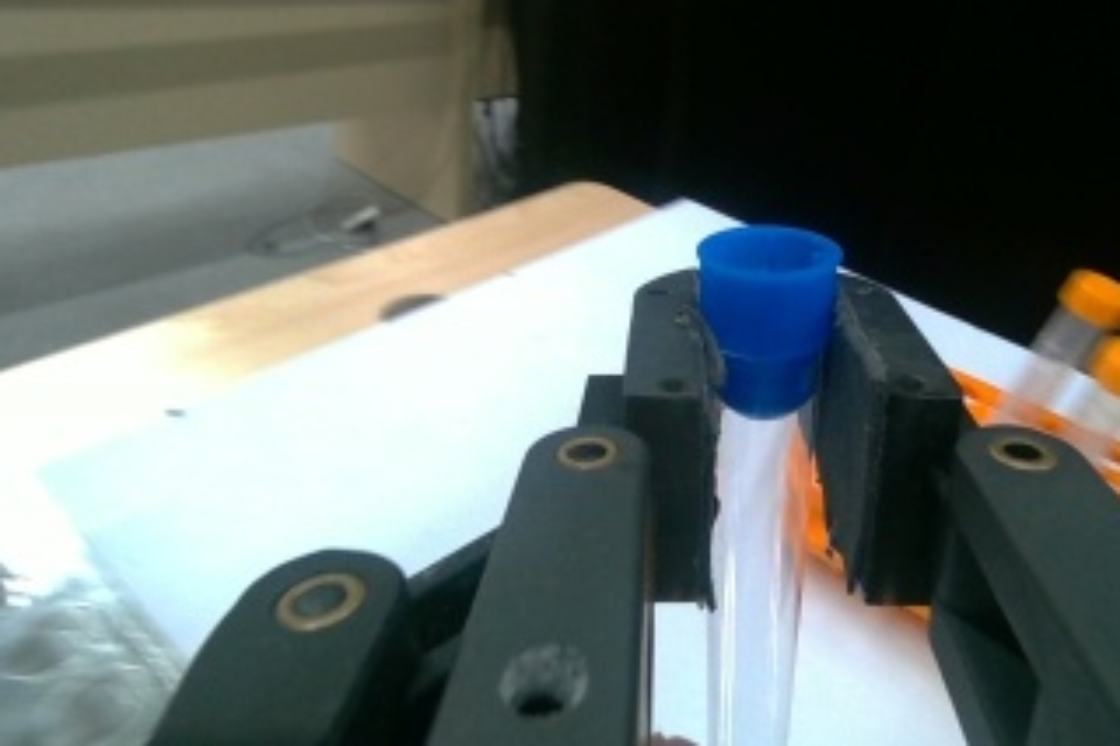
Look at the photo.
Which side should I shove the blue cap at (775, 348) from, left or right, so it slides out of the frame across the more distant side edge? right
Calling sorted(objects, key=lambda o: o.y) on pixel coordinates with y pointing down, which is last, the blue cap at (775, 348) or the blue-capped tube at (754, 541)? the blue-capped tube
